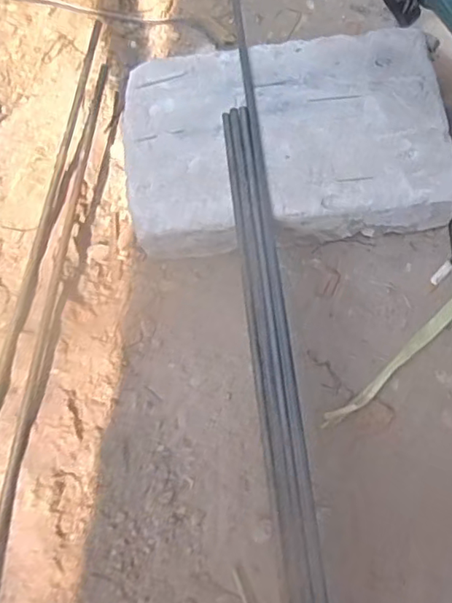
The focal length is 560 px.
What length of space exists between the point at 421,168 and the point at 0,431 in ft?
1.465

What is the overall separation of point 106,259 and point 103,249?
0.012m

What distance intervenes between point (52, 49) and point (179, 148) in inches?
11.17

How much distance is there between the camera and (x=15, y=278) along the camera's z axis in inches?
24.56

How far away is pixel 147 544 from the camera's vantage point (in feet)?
1.878

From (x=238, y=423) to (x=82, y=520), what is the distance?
0.149 m

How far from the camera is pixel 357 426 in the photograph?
54.9cm

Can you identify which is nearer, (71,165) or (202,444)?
(202,444)

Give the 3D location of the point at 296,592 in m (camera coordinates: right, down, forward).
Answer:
(0.059, 0.207, 0.471)

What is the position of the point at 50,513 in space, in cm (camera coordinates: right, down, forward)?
(-13.9, 16.8, 56.4)

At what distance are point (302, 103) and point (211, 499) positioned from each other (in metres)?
0.380

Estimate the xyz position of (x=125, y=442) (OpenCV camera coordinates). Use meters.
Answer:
(-0.086, 0.122, 0.593)

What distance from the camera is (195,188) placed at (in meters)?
0.543

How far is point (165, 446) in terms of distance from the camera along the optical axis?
59.4cm

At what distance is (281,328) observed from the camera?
1.668ft

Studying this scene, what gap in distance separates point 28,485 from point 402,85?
0.491 m

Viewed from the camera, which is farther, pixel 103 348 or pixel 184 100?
pixel 103 348

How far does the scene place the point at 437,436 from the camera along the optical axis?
0.534 meters

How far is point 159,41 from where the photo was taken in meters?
0.711

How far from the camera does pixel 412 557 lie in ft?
1.732
